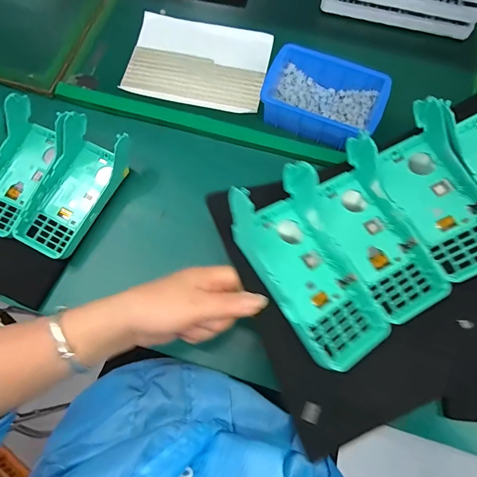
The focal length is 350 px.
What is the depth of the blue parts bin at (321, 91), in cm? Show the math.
Endpoints: (264, 79), (381, 118)
True span ≈ 16.5 cm
Span in the image = √((381 - 264)² + (118 - 79)²) = 123 px
Distance = focal length · true span / span in the image = 350 · 16.5 / 123 = 47.0 cm
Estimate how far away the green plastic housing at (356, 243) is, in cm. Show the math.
Endpoints: (288, 163), (422, 312)
True span ≈ 18.9 cm
Span in the image = √((422 - 288)² + (312 - 163)²) = 200 px
Distance = focal length · true span / span in the image = 350 · 18.9 / 200 = 33.1 cm
